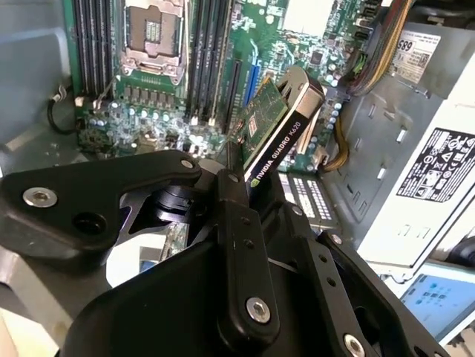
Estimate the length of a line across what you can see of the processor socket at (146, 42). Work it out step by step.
True size ~ 6.7 cm
Opposite edges: (125, 42), (187, 42)
Size in pixels = 187 - 125 = 62 px
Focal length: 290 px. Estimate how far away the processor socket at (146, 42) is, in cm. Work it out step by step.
Distance from the camera = focal length * true size / size in pixels = 290 * 6.7 / 62 = 31.3 cm
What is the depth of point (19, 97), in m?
0.252
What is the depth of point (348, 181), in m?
0.331
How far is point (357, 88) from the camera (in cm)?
27.3
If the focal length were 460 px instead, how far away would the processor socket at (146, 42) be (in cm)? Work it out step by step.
Distance from the camera = focal length * true size / size in pixels = 460 * 6.7 / 62 = 49.7 cm
